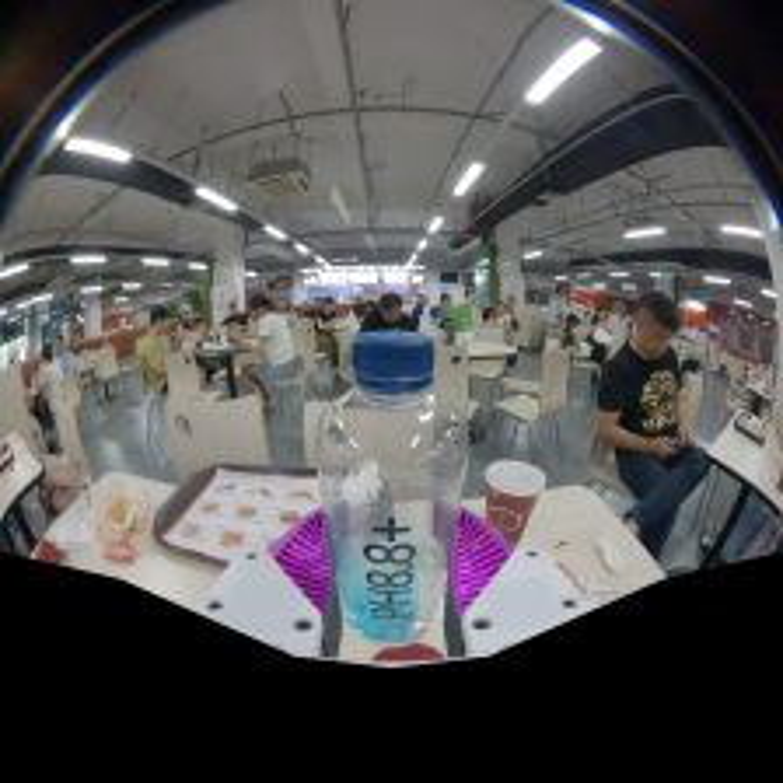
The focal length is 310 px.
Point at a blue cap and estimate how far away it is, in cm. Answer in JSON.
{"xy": [386, 361], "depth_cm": 9.1}
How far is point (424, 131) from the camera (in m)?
2.886
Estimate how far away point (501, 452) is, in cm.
223.5
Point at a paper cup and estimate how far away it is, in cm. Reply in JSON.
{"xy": [512, 487], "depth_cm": 37.6}
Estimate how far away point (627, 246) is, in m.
5.058
